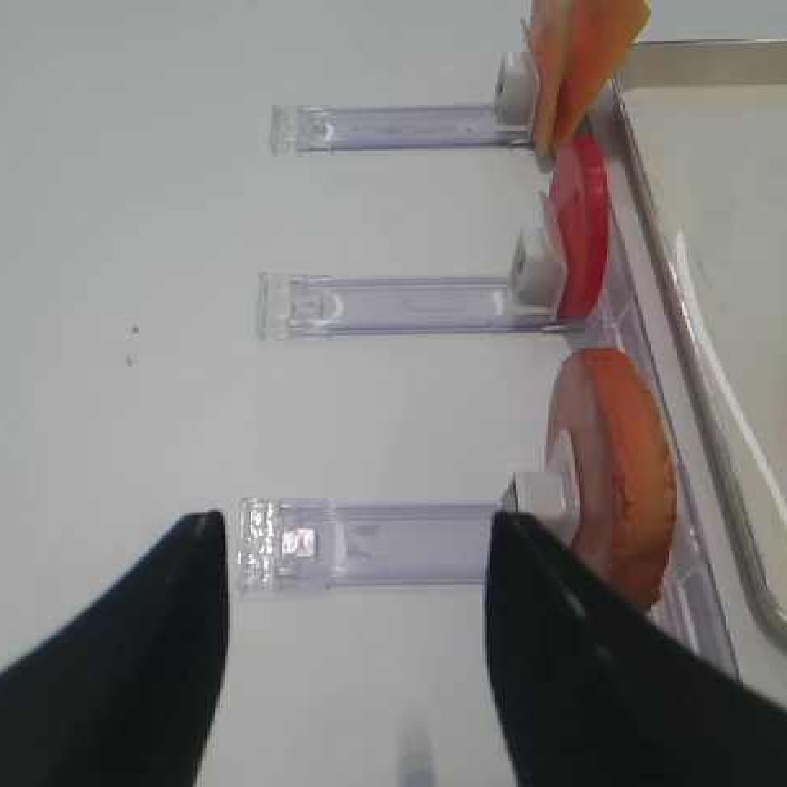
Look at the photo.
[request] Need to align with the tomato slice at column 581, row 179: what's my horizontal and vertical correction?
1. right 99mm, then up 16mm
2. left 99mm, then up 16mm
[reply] 1.
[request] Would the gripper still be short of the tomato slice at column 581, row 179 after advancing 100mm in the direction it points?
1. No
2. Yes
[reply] 2.
